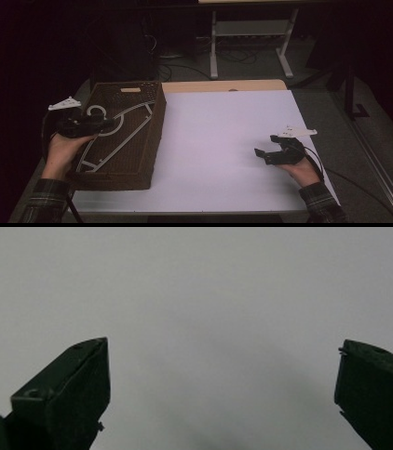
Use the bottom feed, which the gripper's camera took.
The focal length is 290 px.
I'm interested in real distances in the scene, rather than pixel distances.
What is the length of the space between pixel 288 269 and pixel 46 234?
0.730 ft

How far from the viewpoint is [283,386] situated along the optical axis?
0.542 ft

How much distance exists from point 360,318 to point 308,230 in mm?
99

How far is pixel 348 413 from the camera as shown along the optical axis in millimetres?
89

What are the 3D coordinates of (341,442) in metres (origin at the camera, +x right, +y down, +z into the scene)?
(0.072, 0.052, 0.146)

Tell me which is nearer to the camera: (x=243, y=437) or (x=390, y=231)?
(x=243, y=437)

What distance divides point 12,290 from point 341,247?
0.27 meters

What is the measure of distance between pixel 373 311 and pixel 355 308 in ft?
0.04

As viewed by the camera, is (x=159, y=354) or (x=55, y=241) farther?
(x=55, y=241)

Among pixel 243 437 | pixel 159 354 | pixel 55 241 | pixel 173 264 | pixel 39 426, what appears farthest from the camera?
pixel 55 241

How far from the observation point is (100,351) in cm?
9.0

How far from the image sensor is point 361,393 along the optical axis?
8.3 cm

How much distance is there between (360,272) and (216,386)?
14.2cm

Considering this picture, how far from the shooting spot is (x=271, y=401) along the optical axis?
0.526 ft

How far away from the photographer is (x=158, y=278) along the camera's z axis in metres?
0.22

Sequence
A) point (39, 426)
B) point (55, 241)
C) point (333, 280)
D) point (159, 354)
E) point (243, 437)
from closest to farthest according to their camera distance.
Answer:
1. point (39, 426)
2. point (243, 437)
3. point (159, 354)
4. point (333, 280)
5. point (55, 241)

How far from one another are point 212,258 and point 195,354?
0.301 ft

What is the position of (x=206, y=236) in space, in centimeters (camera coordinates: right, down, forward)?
(0.9, -8.8, 25.0)

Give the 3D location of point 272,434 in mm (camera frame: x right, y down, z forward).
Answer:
(39, 49, 150)

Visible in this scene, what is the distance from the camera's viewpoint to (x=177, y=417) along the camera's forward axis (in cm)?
15.9

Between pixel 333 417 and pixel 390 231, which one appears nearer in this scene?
pixel 333 417

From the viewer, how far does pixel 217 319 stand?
0.20 m

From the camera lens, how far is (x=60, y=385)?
0.227 ft
